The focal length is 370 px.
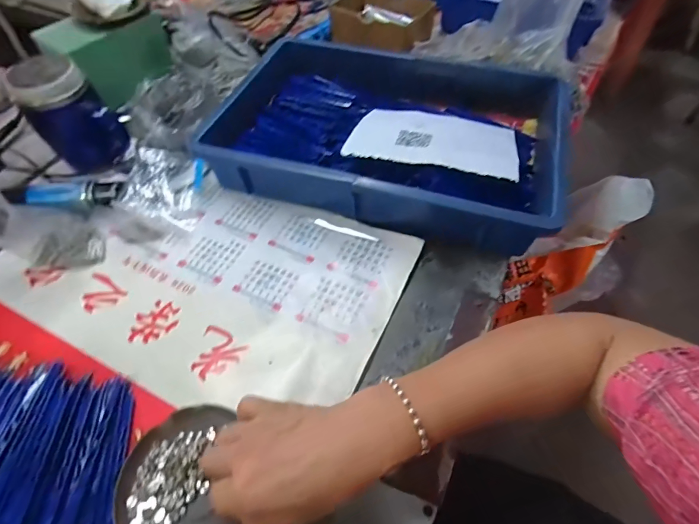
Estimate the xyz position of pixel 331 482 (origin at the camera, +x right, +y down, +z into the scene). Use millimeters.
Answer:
(-11, 137, 231)

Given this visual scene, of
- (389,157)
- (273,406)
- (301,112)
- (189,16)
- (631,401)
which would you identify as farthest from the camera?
(189,16)

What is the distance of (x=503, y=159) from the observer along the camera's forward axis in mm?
442

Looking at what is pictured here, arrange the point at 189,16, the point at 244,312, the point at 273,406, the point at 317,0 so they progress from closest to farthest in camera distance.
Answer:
the point at 273,406, the point at 244,312, the point at 189,16, the point at 317,0

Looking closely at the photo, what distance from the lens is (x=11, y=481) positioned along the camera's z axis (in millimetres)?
295

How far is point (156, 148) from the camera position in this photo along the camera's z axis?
1.622 ft

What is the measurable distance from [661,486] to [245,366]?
31.9 centimetres

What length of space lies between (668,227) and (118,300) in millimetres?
1790

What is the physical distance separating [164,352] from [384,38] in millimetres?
600

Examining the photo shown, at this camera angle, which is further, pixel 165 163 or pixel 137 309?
pixel 165 163

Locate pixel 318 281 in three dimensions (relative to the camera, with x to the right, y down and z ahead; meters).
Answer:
(-0.035, 0.022, 0.421)

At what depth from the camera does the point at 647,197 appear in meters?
0.625

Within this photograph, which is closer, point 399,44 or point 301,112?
point 301,112

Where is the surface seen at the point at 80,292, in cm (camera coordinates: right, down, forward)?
(-30.5, 3.5, 42.2)

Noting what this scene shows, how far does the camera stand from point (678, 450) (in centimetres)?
19.8

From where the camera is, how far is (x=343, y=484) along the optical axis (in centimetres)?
23.1

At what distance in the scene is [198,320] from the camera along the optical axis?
0.397 m

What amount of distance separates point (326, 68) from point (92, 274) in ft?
1.428

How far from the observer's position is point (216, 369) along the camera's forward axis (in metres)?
0.367

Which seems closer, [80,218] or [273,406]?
[273,406]

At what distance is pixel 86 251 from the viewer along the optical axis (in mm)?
445

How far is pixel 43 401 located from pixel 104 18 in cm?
54.9

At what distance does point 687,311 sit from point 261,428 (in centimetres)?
150.9
